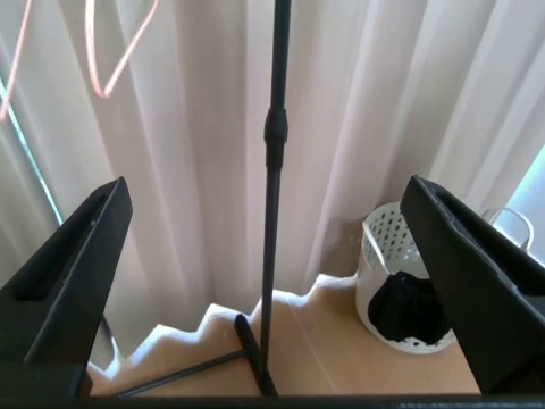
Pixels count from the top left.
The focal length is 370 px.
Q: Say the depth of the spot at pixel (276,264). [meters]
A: Its depth is about 1.206 meters.
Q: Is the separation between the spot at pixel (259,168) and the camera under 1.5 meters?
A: Yes
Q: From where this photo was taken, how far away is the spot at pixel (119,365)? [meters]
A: Maybe 1.101 meters.
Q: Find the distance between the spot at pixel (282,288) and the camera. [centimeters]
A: The depth is 128.3 centimeters.
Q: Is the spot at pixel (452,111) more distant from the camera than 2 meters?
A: No
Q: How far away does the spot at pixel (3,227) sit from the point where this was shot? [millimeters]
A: The spot at pixel (3,227) sits about 729 millimeters away.
